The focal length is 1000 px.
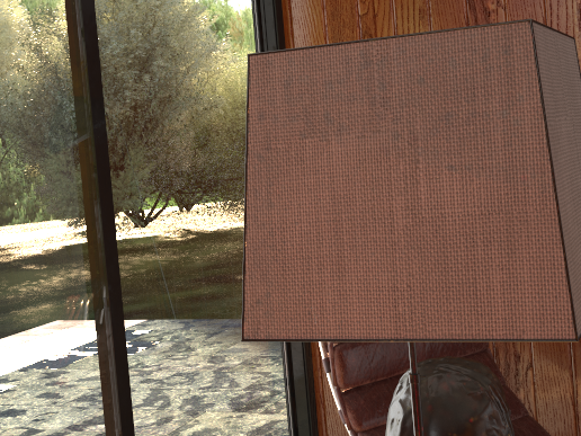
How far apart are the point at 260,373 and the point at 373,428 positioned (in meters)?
0.75

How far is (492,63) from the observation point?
862 millimetres

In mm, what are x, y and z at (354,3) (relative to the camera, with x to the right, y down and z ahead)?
(207, -695, 3216)

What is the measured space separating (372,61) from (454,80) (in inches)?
3.1

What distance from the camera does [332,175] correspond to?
0.93 m

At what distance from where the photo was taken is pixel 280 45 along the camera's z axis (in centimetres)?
329

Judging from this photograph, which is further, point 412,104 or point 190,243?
point 190,243

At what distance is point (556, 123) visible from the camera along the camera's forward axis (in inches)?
35.4

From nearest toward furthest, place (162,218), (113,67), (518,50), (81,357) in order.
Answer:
(518,50), (81,357), (113,67), (162,218)

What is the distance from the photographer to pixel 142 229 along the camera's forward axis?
259 centimetres

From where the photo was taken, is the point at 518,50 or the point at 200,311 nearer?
the point at 518,50

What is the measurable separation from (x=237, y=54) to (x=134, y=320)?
100cm

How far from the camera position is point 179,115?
2786 mm

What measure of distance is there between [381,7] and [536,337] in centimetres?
246

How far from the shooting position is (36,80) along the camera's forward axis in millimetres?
2144

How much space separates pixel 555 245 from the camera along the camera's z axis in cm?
85

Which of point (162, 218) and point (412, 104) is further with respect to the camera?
point (162, 218)

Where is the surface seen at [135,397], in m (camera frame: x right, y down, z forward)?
(-0.39, 0.45, 2.53)

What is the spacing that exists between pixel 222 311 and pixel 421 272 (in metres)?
2.11

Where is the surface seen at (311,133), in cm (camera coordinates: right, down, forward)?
(2, -8, 93)

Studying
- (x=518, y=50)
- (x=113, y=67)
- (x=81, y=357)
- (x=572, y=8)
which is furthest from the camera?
(x=572, y=8)

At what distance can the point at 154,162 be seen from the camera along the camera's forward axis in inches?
105

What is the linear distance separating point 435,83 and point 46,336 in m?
1.46
